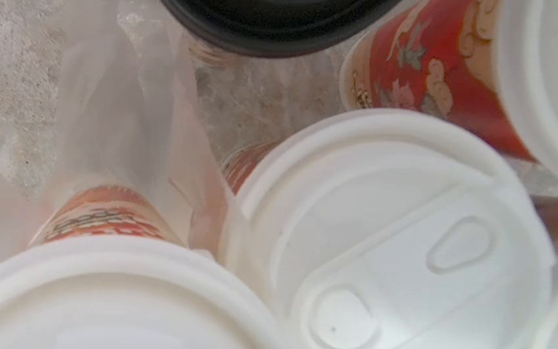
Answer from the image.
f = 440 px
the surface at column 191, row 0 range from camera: 134 mm.
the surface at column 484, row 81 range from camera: 173 mm.
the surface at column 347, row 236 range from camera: 137 mm.
